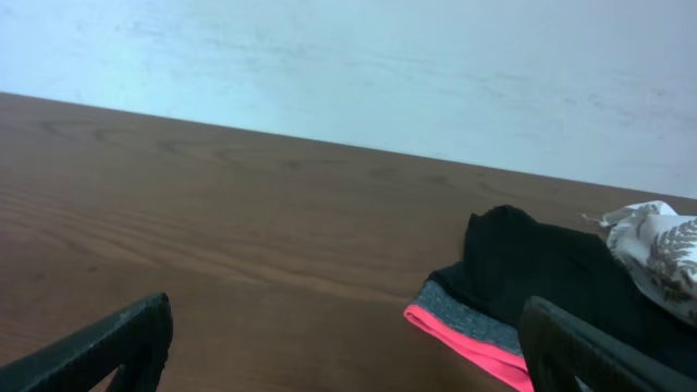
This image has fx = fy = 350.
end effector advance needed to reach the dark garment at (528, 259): 20.6 centimeters
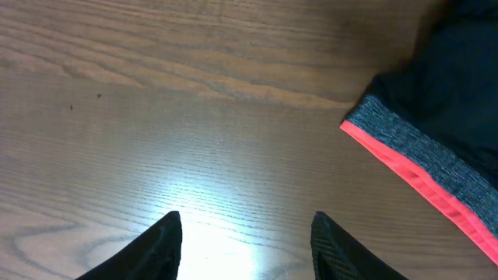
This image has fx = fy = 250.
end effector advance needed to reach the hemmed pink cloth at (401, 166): 16.7 centimeters
